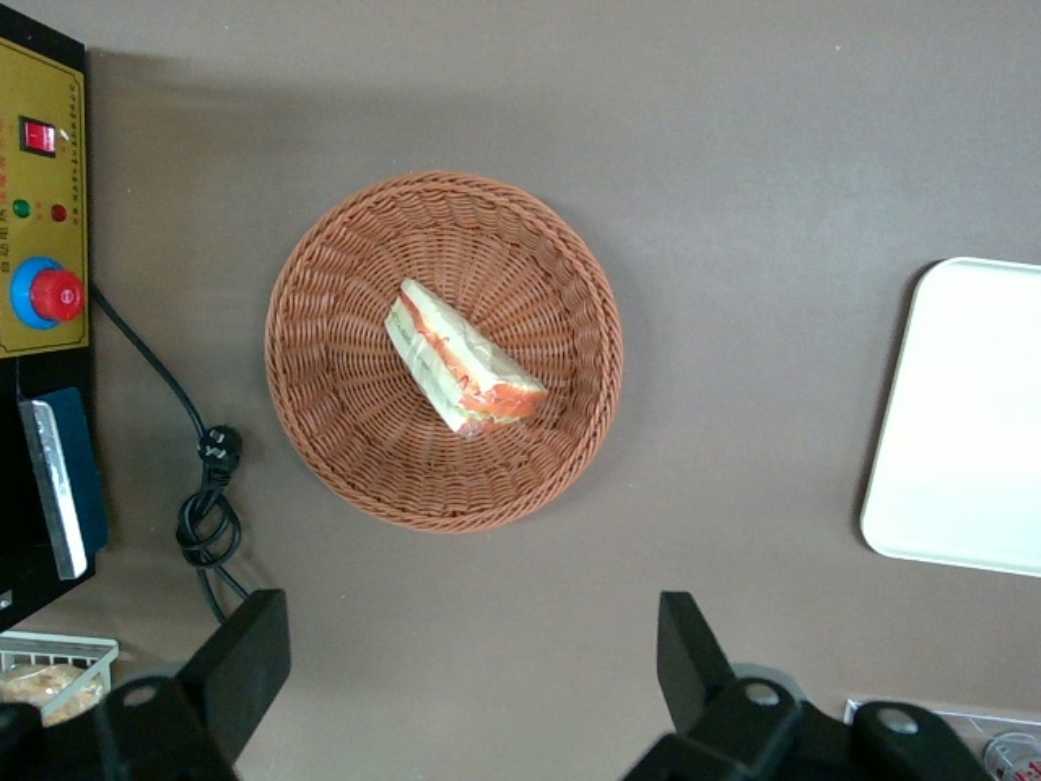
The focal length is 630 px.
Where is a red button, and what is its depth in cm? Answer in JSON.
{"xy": [57, 212], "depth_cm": 51.6}
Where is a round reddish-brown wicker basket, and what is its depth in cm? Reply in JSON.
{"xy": [327, 423], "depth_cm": 55.0}
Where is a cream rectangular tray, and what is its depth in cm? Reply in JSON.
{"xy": [968, 415], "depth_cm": 54.0}
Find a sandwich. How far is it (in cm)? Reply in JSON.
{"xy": [464, 360], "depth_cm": 45.3}
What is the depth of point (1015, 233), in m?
0.514
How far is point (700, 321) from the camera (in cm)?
54.3
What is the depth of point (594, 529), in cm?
58.4
